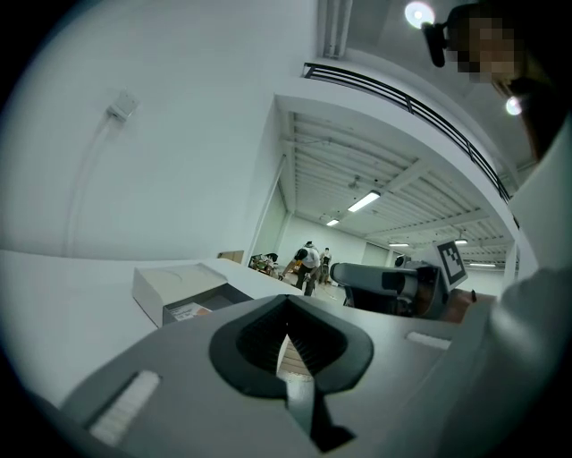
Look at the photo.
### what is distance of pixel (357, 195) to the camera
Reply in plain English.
Seen from the camera, pixel (357, 195) lies at a depth of 300.6 centimetres.

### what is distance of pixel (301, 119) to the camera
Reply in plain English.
Seen from the camera, pixel (301, 119) lies at a depth of 160.1 centimetres.

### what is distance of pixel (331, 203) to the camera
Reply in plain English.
Seen from the camera, pixel (331, 203) lies at a depth of 392.9 centimetres.

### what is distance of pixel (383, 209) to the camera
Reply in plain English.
Seen from the camera, pixel (383, 209) lies at a depth of 298.0 centimetres.

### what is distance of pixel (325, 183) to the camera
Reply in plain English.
Seen from the camera, pixel (325, 183) lies at a depth of 310.3 centimetres.

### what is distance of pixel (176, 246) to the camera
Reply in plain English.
Seen from the camera, pixel (176, 246) lies at a depth of 69.0 centimetres.

